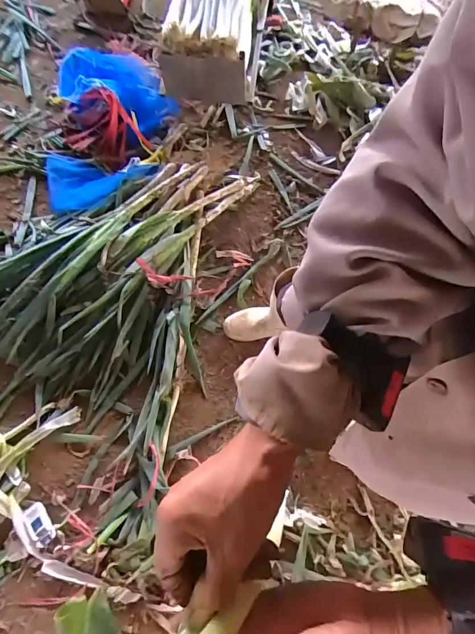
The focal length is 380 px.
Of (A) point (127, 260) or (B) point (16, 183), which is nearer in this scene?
(A) point (127, 260)

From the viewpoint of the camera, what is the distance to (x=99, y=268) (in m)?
1.279

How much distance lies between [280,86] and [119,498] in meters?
1.798

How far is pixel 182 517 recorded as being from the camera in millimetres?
252

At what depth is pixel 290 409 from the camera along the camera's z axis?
0.843 ft

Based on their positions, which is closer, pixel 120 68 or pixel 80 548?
pixel 80 548

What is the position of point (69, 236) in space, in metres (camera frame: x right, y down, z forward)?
(-0.605, -0.290, 1.364)

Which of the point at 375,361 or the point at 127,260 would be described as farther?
the point at 127,260

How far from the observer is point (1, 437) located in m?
1.215

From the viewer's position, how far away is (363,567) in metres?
1.131

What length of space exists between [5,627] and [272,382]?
1391 mm

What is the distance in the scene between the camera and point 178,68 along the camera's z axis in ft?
4.410

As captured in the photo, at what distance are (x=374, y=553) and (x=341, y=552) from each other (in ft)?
0.323

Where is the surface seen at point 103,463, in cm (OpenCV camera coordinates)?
(-43.0, 47.2, 122.1)

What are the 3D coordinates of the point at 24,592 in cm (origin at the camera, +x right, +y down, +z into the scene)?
(-63.6, 81.9, 113.1)

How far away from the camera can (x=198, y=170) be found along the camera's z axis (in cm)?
138.8

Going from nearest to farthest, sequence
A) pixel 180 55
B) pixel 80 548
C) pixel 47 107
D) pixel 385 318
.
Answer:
pixel 385 318 < pixel 80 548 < pixel 180 55 < pixel 47 107

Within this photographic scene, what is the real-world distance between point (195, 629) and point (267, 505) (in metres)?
0.100

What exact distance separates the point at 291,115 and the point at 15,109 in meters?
1.251

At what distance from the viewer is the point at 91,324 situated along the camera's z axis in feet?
4.148

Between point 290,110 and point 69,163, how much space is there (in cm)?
95.8

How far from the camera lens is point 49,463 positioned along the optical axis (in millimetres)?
1221

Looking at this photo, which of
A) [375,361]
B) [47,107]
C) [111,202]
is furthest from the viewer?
[47,107]
